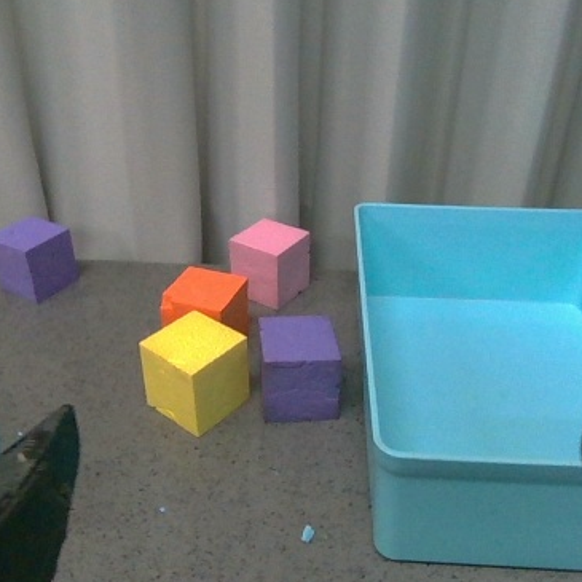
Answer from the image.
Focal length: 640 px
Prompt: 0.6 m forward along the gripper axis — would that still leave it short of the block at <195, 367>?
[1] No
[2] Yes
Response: 1

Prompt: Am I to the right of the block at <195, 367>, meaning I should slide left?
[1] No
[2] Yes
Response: 2

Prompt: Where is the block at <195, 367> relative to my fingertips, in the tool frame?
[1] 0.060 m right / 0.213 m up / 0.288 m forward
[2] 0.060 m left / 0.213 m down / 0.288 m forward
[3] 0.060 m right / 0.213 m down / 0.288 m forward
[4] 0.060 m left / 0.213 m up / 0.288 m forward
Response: 2

